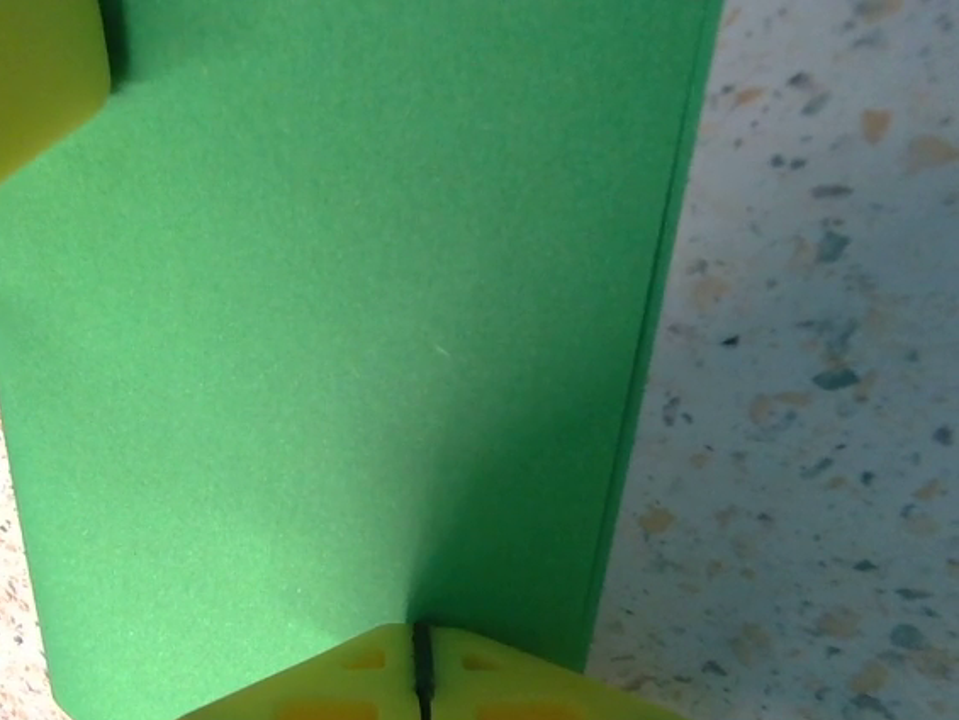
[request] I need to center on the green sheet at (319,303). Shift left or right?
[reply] left
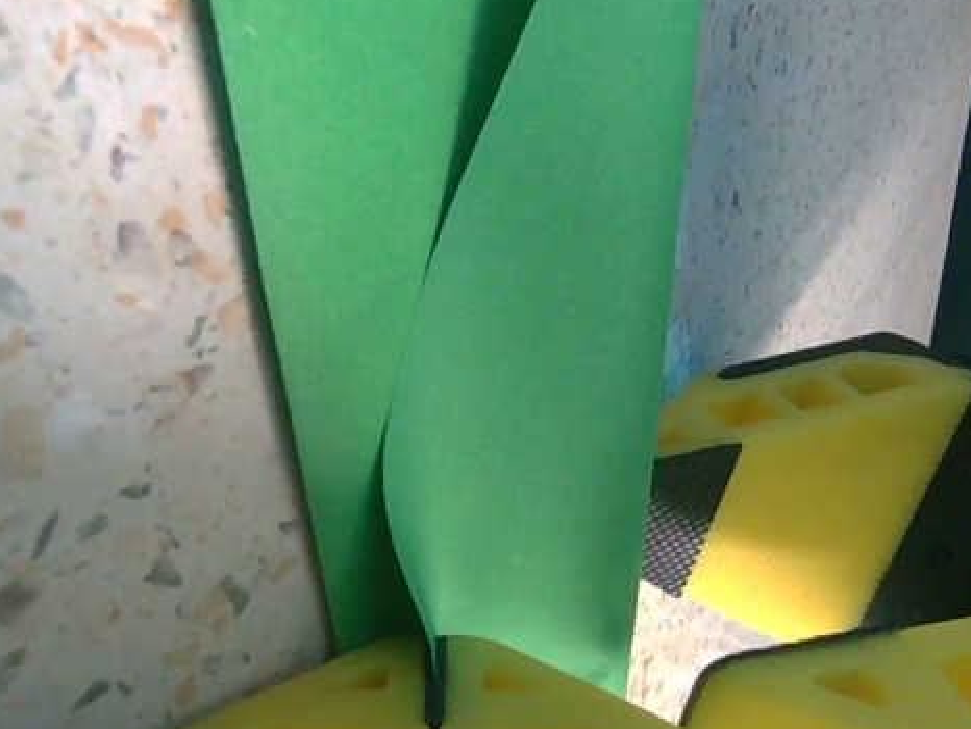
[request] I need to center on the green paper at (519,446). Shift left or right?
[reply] right
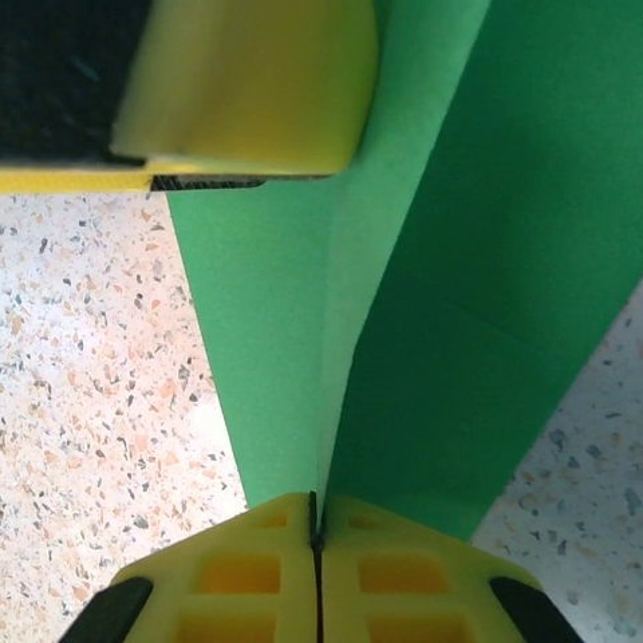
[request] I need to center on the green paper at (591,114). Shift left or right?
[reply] right
